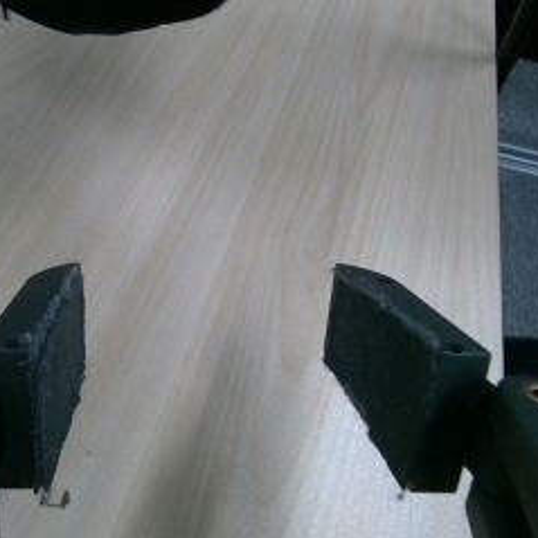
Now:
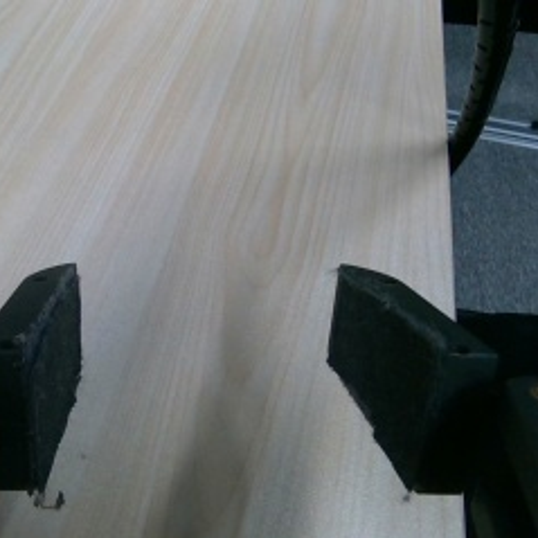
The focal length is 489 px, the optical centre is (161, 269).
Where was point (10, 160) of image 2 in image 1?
[79, 153]
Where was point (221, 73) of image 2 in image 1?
[280, 85]
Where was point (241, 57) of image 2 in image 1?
[300, 71]
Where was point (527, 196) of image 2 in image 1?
out of view
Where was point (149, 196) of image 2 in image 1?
[211, 196]
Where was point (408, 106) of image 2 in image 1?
[460, 129]
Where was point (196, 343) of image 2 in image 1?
[255, 336]
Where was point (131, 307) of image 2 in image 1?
[193, 297]
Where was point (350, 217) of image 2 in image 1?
[402, 230]
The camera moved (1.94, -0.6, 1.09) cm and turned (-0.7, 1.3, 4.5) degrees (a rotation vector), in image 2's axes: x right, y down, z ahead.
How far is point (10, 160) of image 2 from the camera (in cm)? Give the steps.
Same point in image 1: (79, 153)
Lens distortion: small
With the camera's turn undone = (79, 153) rotated by (0.7, -1.3, -4.5) degrees = (58, 153)
Shift in x = 58 - 10 = 48 px
Pixels from centre = 58 - 161 = -103 px
Depth = (focal length × move right - pixels from centre × move ahead) / shift = (489 × 1.94 - (-103) × 1.09) / 48 = (948.66 - (-112.27)) / 48 = 1060.93 / 48 = 22.1 cm
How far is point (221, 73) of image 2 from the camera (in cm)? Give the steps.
Same point in image 1: (280, 85)
Lens distortion: small
With the camera's turn undone = (280, 85) rotated by (0.7, -1.3, -4.5) degrees = (254, 71)
Shift in x = 254 - 221 = 33 px
Pixels from centre = 254 - 161 = 93 px
Depth = (focal length × move right - pixels from centre × move ahead) / shift = (489 × 1.94 - 93 × 1.09) / 33 = (948.66 - 101.37) / 33 = 847.29 / 33 = 25.7 cm
